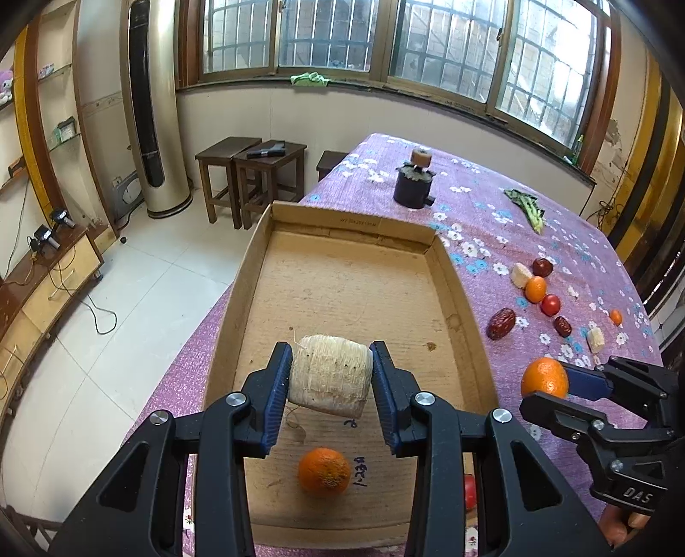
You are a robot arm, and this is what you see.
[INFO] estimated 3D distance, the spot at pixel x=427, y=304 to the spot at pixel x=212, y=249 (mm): 1406
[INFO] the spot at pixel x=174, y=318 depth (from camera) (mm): 1082
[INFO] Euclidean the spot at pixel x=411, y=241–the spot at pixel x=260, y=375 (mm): 267
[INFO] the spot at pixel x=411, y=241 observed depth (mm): 312
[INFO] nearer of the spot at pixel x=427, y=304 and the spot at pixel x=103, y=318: spot at pixel x=427, y=304
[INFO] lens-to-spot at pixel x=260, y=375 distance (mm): 93
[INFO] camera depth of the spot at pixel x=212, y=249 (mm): 1417
